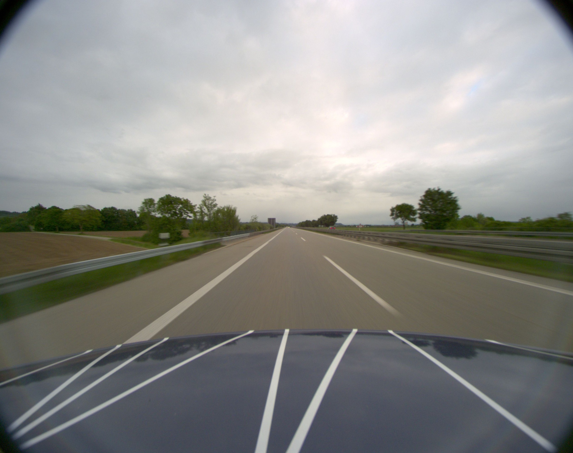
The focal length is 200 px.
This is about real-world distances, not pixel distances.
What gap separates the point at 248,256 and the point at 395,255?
7.97m

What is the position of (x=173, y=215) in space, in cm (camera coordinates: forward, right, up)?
(5370, -3046, 340)

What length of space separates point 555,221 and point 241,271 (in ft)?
255

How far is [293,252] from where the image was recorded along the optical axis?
42.3ft

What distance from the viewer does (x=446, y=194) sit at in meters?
39.9

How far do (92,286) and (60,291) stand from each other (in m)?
0.61

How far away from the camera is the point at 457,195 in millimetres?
39395

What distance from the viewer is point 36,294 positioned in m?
4.57

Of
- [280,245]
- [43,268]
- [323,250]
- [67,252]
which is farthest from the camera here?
[67,252]

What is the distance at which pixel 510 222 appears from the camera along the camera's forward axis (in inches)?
2545

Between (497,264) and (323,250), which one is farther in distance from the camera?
(323,250)

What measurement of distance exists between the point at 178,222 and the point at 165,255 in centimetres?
4954

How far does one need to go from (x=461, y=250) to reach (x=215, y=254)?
12719 mm

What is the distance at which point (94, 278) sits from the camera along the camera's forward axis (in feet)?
19.3

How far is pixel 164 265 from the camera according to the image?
8665 mm

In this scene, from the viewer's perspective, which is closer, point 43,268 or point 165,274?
point 165,274

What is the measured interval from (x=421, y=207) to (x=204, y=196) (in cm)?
4565

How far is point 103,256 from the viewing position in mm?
25720

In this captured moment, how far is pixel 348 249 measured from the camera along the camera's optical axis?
1309 centimetres

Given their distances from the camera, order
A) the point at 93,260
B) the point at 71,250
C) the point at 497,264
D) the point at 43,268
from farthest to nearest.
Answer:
the point at 71,250 > the point at 93,260 > the point at 43,268 > the point at 497,264

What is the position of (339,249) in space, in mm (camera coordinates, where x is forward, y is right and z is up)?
(13566, 3494, -1367)

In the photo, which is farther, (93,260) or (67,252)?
(67,252)

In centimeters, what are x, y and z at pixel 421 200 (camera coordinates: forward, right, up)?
(4164, 2769, 577)
